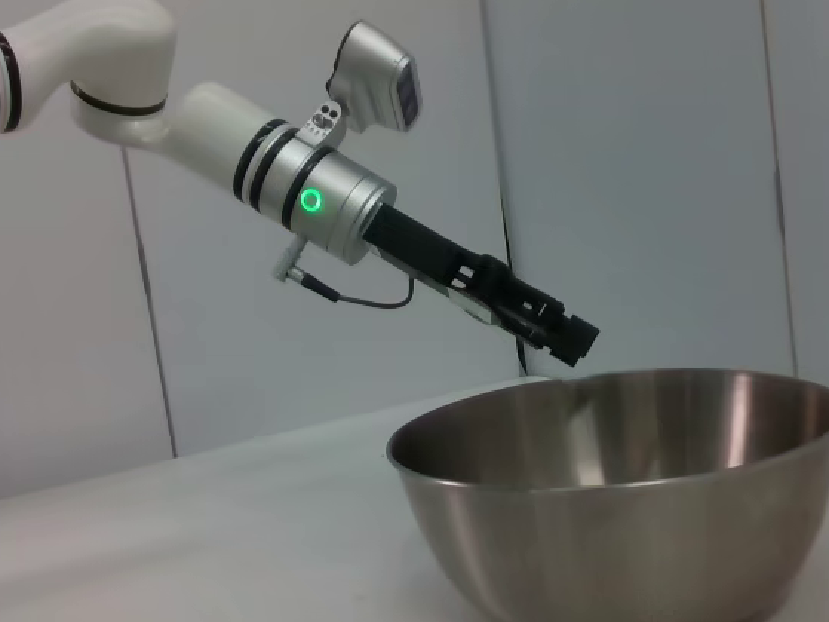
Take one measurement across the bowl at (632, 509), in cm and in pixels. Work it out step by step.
True size: about 17.5 cm
Opposite edges: (420, 528), (828, 492)
Size in the image = sqrt((828 - 420)^2 + (528 - 492)^2) = 410 px
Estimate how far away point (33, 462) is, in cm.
77.6
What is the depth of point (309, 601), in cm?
48.6
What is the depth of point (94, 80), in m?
0.502
